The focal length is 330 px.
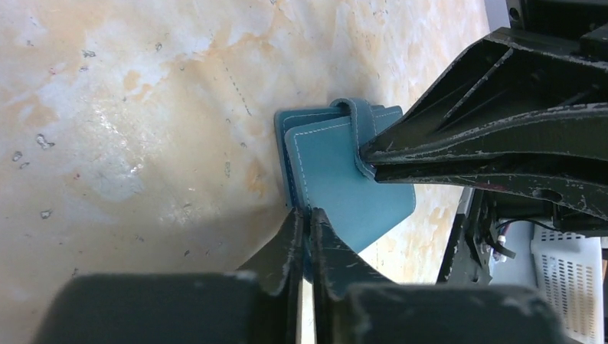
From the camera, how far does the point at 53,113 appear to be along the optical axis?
8.9cm

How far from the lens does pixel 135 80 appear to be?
0.106 metres

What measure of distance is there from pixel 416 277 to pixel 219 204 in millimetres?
197

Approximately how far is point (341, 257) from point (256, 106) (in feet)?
0.266

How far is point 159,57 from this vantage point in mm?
112

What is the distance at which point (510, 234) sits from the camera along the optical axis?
0.540 m

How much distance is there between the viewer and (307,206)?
0.487 ft

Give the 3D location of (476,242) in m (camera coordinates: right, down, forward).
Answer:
(0.192, 0.078, 0.363)

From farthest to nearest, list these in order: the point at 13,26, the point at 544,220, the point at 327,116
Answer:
the point at 544,220, the point at 327,116, the point at 13,26

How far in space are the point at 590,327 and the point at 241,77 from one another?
2.999ft

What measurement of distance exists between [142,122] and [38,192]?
3.4 centimetres

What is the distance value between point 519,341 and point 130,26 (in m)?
0.123

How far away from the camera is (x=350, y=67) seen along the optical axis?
0.202m

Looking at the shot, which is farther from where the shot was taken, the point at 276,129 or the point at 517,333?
the point at 276,129

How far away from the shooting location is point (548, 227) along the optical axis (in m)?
0.363

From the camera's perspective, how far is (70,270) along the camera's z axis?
0.090 meters

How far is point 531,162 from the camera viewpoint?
12.7 cm

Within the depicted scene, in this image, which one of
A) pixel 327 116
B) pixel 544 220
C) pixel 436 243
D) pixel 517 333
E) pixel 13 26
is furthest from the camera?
pixel 544 220

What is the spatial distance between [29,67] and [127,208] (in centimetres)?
4.5

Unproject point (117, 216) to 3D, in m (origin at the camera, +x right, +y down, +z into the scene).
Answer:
(-0.056, 0.013, 0.100)

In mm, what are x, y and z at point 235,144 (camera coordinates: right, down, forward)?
(-28, -11, 134)

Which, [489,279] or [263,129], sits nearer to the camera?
[263,129]

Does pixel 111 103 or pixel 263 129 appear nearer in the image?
pixel 111 103
